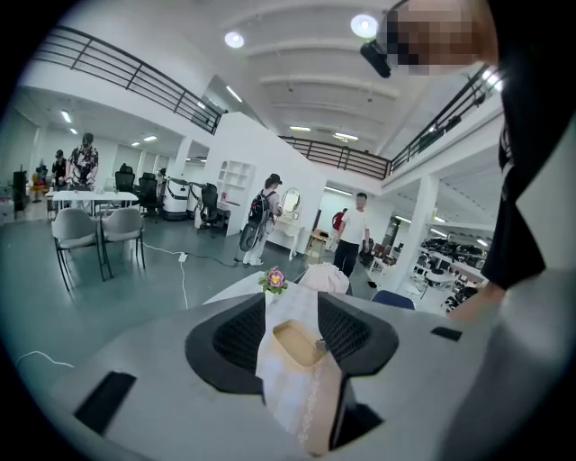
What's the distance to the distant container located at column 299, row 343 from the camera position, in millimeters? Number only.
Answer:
353
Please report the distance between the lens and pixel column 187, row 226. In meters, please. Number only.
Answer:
2.89
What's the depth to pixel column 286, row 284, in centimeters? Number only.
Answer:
53
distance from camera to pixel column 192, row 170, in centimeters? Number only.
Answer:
587
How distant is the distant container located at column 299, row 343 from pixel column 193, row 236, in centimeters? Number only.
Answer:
299
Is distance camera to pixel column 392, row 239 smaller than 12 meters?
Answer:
yes
